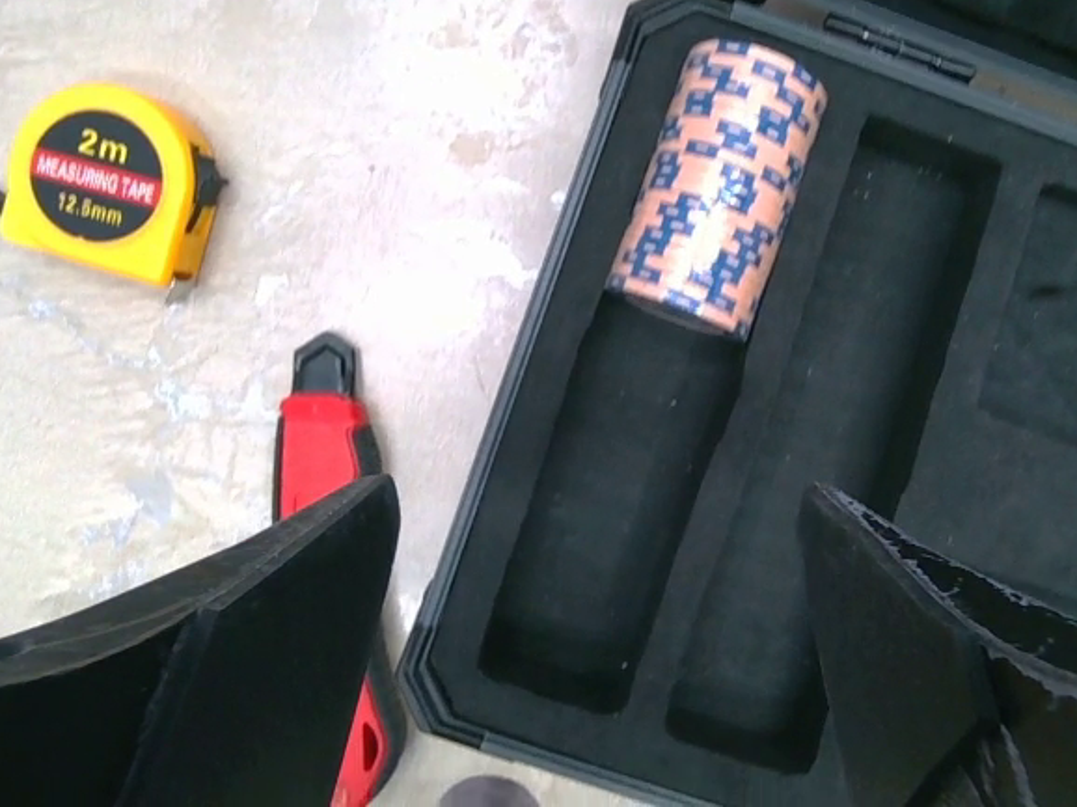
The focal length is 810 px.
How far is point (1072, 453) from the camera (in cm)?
22.3
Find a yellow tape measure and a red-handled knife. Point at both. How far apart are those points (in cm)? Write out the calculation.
Yellow tape measure: at (112, 174), depth ≈ 24.4 cm
Red-handled knife: at (327, 448), depth ≈ 25.5 cm
Difference across the image ≈ 10.5 cm
Depth difference = 25.5 − 24.4 = 1.1 cm
Distance = √(difference across the image² + depth difference²) = √(10.5² + 1.1²) = 10.6 cm
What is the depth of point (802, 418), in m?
0.226
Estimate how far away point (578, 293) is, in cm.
21.5
